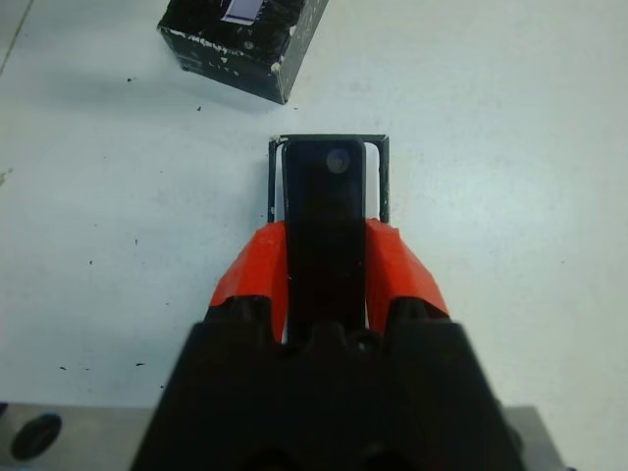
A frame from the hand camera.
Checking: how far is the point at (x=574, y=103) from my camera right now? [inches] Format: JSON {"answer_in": 5.9}
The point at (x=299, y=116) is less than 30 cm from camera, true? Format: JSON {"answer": true}
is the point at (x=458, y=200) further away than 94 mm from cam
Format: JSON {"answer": true}
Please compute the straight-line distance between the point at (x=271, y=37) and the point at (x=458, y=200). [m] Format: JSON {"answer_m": 0.111}
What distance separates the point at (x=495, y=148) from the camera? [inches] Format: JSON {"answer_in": 5.8}
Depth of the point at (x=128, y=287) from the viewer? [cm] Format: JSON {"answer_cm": 13.6}
